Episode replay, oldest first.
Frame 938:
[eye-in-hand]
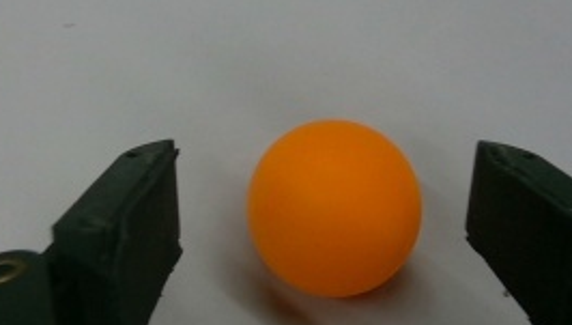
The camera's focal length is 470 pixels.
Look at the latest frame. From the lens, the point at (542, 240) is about 75mm away.
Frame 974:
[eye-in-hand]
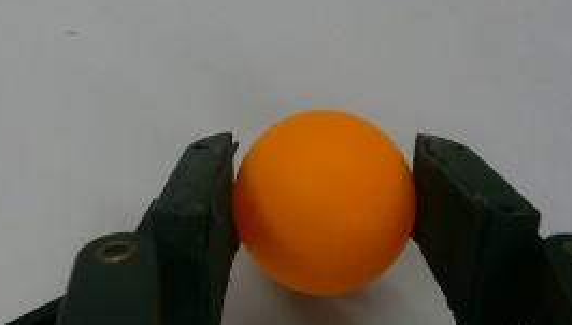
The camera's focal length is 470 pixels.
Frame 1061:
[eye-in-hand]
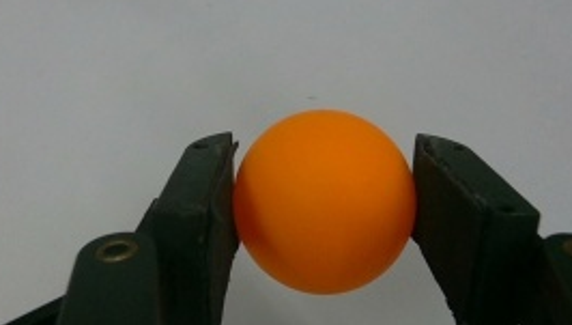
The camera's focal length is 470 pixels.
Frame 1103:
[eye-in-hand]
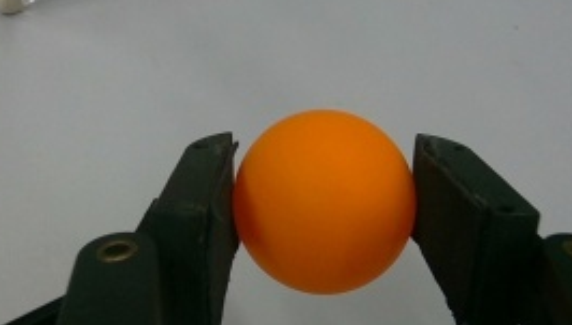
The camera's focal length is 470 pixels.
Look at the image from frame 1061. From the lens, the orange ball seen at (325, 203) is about 77mm away.
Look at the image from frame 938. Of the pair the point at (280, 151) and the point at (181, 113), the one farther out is the point at (181, 113).
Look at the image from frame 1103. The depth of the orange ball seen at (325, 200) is 79mm.
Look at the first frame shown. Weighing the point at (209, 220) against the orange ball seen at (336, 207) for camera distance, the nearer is the orange ball seen at (336, 207).
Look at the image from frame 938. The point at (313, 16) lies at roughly 159mm from the camera.
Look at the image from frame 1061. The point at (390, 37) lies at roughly 218mm from the camera.
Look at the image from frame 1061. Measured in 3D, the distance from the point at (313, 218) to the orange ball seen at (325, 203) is 4mm.
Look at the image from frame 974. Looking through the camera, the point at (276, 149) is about 85mm away.
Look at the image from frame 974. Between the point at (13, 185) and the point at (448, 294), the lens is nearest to the point at (448, 294).
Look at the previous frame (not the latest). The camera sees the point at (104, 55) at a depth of 195mm.
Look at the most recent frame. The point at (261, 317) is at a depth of 176mm.
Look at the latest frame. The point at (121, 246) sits 68mm from the camera.
